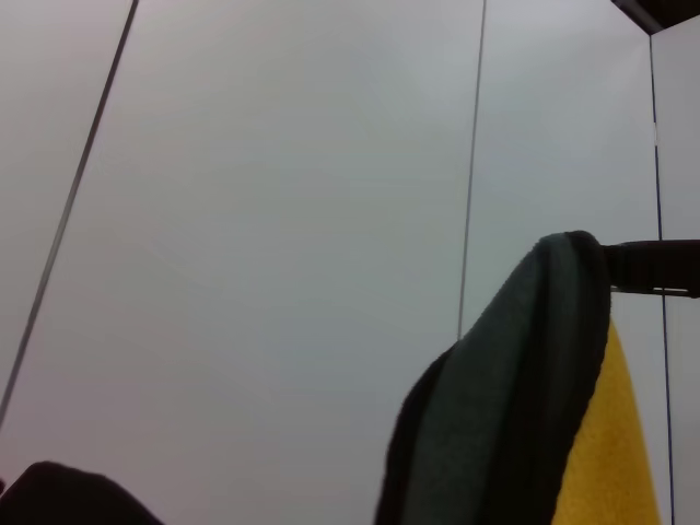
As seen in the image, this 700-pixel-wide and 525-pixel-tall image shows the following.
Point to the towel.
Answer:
(525, 406)

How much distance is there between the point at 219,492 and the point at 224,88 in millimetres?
324

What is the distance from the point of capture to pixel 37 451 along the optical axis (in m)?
0.424

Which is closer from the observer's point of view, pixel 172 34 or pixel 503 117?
pixel 172 34

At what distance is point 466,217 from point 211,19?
1.068ft

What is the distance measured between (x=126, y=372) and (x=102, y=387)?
1.9cm

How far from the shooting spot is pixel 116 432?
45.5cm

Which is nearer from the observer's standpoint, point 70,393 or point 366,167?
point 70,393

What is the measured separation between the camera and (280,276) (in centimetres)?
55.9

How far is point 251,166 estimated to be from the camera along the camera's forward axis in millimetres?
565

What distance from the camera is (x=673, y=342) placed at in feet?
2.847

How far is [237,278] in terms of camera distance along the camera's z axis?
1.753ft

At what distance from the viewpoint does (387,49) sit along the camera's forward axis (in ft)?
2.284

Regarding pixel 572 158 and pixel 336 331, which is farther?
pixel 572 158

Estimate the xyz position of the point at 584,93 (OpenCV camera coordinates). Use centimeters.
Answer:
(33.0, -23.5, 91.7)

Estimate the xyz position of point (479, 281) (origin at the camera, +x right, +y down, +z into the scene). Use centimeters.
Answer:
(14.5, 1.7, 70.7)

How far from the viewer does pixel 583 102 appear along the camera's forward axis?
910 millimetres

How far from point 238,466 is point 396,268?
0.787 feet
